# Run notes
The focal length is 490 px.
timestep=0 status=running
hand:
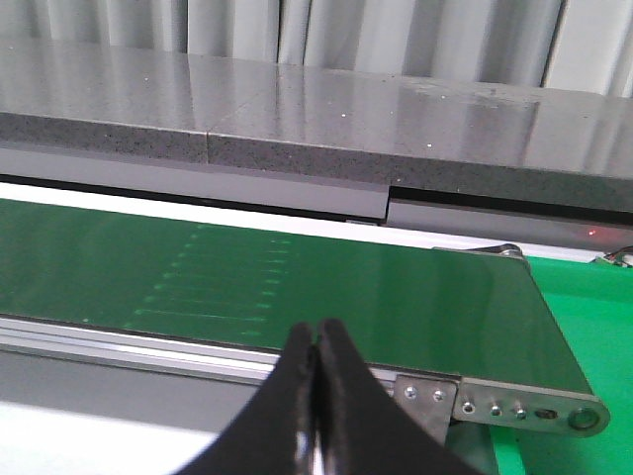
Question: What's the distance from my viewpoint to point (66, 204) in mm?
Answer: 589 mm

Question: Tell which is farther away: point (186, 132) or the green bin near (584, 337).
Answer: point (186, 132)

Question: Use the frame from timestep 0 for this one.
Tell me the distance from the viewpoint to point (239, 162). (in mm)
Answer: 589 mm

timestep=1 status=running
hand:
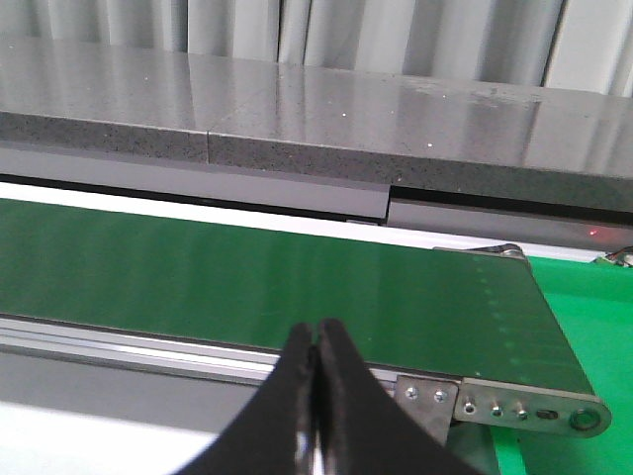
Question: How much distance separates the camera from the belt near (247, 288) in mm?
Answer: 339 mm

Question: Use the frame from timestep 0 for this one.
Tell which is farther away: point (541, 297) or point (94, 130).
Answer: point (94, 130)

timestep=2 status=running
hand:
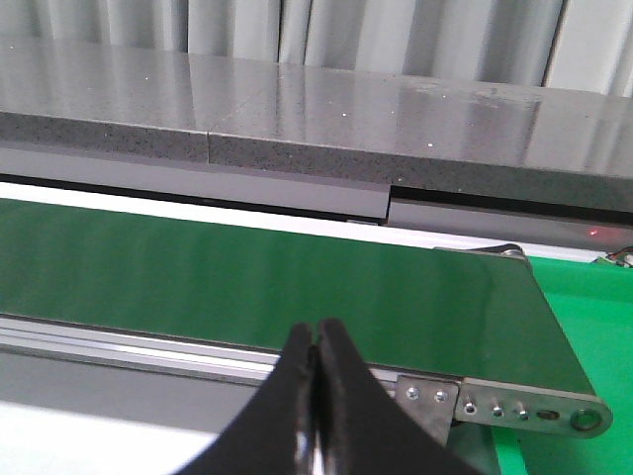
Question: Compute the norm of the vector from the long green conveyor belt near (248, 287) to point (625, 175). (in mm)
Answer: 456 mm

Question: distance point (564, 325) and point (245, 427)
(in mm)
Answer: 448 mm

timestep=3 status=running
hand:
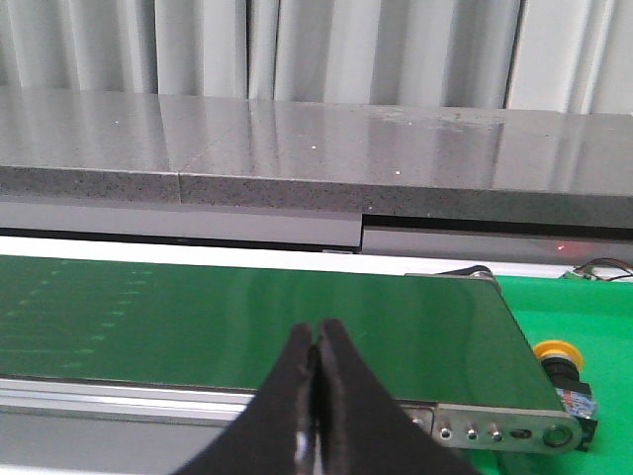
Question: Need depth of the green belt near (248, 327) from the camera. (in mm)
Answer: 341 mm

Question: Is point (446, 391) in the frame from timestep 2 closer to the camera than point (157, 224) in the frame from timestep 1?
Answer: yep

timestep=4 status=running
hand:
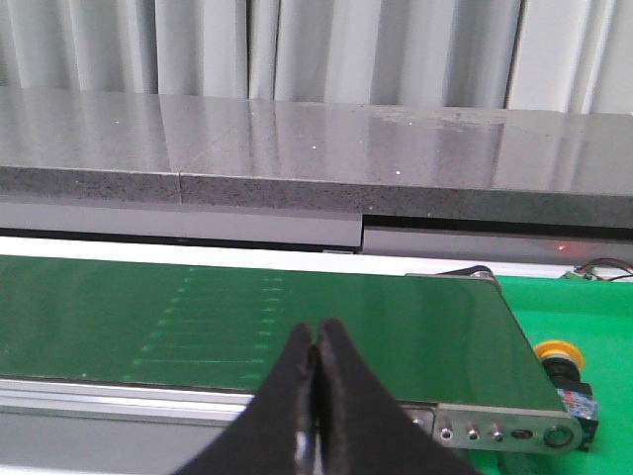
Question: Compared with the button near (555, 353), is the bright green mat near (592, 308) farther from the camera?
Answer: yep

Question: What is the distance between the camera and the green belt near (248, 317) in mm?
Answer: 355 mm

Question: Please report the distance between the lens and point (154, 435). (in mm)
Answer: 344 mm

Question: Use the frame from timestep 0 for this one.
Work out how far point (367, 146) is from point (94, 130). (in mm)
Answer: 331 mm

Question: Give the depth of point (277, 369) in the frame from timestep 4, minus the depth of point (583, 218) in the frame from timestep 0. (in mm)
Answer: -494 mm

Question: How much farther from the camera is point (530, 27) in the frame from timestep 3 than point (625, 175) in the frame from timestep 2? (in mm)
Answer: 509 mm

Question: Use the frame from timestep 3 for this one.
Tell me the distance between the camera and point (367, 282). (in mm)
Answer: 406 mm

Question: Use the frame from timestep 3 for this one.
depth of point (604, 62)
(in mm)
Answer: 1067 mm

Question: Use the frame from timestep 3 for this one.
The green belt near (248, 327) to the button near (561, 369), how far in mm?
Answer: 236 mm

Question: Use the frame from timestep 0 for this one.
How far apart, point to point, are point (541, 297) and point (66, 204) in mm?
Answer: 523 mm

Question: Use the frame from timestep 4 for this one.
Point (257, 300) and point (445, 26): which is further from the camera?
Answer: point (445, 26)

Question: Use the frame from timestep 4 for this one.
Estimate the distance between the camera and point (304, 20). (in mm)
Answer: 1080 mm

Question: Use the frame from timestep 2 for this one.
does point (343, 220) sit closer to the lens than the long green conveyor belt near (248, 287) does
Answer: nope

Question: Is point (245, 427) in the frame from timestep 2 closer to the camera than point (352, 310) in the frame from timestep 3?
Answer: yep

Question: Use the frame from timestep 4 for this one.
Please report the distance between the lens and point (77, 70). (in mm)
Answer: 1169 mm

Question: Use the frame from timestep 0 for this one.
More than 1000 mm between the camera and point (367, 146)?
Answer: nope

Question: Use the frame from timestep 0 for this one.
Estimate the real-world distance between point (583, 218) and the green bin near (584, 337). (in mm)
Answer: 204 mm

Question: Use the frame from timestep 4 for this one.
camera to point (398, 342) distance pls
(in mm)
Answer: 332 mm

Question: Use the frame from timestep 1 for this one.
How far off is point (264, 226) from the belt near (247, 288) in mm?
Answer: 250 mm

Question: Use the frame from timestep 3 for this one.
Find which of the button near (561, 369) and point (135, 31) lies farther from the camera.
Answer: point (135, 31)

